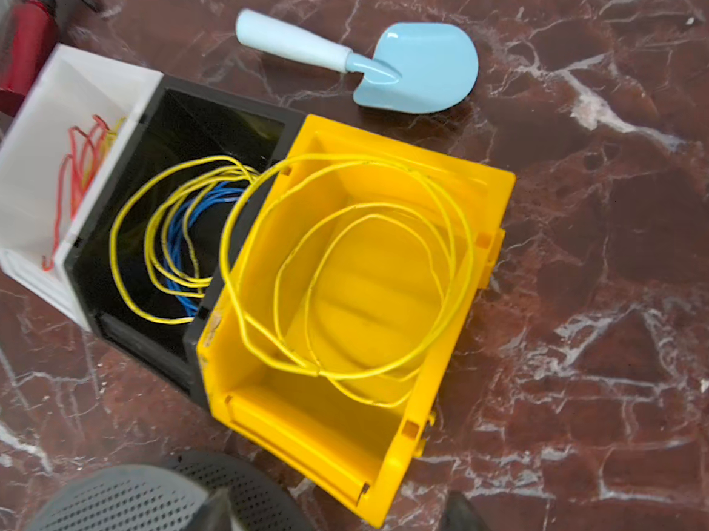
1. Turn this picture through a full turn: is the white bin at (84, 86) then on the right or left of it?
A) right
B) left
B
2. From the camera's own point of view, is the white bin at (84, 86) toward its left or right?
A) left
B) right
A
